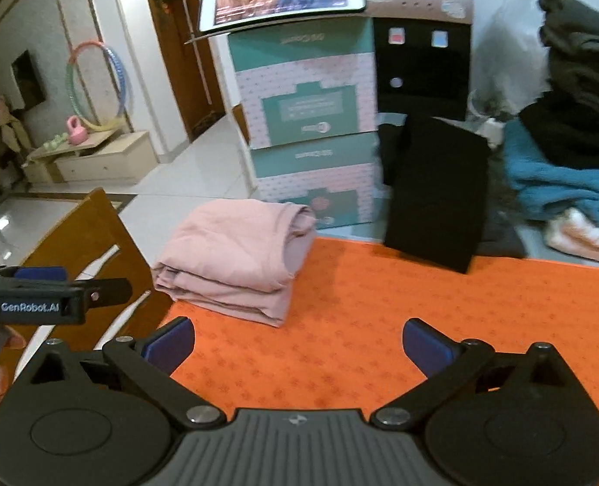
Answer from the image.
Question: Is the surface at column 105, row 236 nearer the camera than the surface at column 177, row 186 is?
1: Yes 2: No
Answer: 1: Yes

Question: Is the surface at column 60, row 198 nearer the camera than the surface at column 480, row 14 is?
1: No 2: Yes
Answer: 1: No

Question: Is the surface at column 338, row 1 nearer the camera than the surface at column 451, row 90 is?
1: Yes 2: No
Answer: 1: Yes

